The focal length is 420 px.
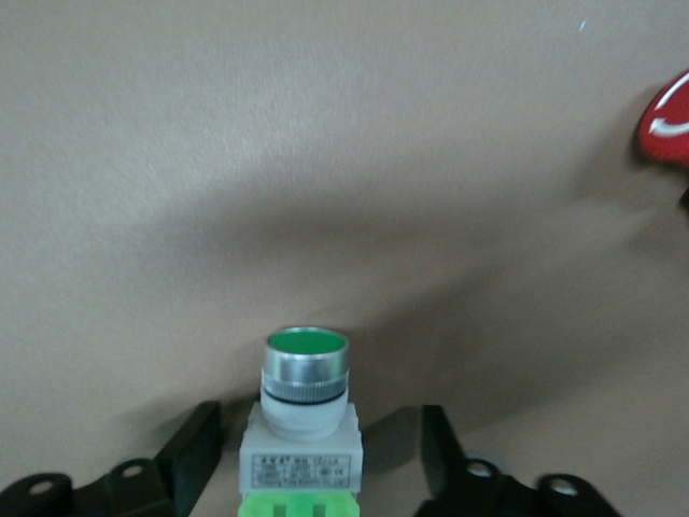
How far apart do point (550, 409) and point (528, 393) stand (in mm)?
12

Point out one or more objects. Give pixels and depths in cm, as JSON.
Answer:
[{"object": "green button", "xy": [307, 414], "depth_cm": 12.6}]

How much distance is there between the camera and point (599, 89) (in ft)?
0.471

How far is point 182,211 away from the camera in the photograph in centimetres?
13.5

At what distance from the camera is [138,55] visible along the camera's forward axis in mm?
126

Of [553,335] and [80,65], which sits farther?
[553,335]

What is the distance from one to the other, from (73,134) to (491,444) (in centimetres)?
18.4

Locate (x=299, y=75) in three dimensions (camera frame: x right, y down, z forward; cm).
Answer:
(-1.5, -5.9, 13.2)

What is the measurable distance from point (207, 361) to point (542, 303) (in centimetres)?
12.3

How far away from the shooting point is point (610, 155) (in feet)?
0.487

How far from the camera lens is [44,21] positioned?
122mm

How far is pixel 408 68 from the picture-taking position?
0.134 meters

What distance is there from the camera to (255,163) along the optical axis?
13.5 centimetres

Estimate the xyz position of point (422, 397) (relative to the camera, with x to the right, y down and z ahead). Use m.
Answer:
(0.028, 0.051, 0.159)

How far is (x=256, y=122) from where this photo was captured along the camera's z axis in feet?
0.436

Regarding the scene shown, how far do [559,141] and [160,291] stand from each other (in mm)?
146

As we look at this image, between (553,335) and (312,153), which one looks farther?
(553,335)
